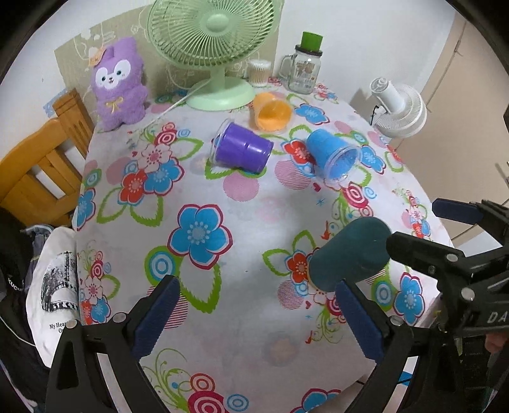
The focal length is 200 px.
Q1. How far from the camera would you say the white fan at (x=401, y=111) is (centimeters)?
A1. 55.1 centimeters

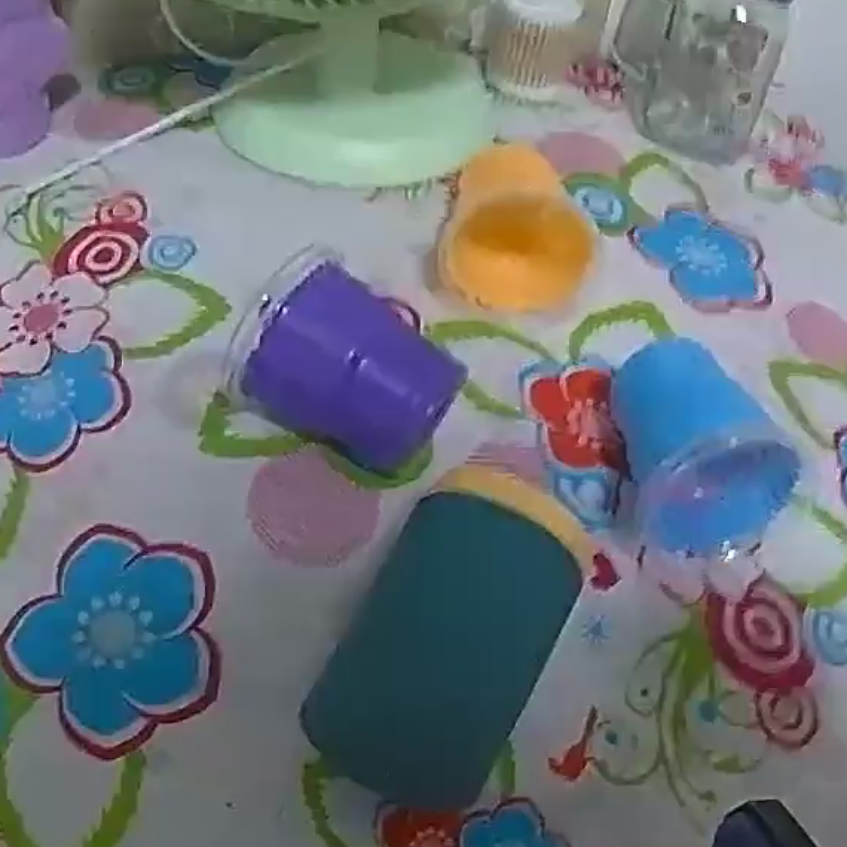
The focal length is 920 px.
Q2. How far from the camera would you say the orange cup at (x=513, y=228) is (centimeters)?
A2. 42.7 centimeters

